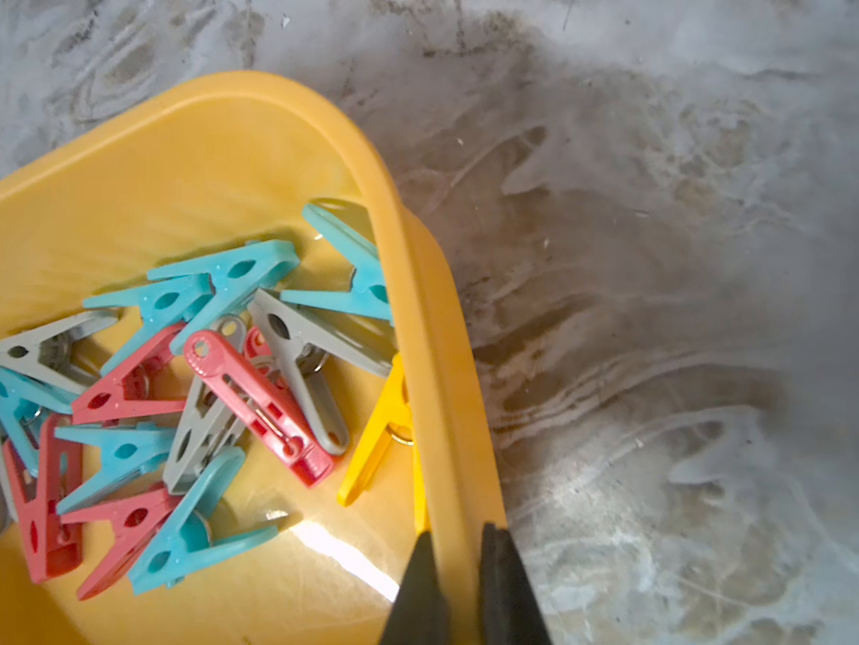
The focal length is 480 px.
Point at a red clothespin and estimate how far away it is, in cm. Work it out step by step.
Pixel: (266, 409)
Endpoints: (193, 335), (330, 471)
Span in pixels = √((330 - 193)² + (471 - 335)²) = 193 px
Real span ≈ 5.8 cm
Distance = focal length × real span / span in pixels = 480 × 5.8 / 193 = 14.4 cm
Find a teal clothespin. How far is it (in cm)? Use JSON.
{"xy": [360, 300], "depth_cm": 14.3}
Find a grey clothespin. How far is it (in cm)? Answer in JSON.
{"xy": [304, 338], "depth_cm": 14.7}
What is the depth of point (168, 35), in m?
0.181
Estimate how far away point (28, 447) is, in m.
0.183
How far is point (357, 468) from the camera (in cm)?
14.5
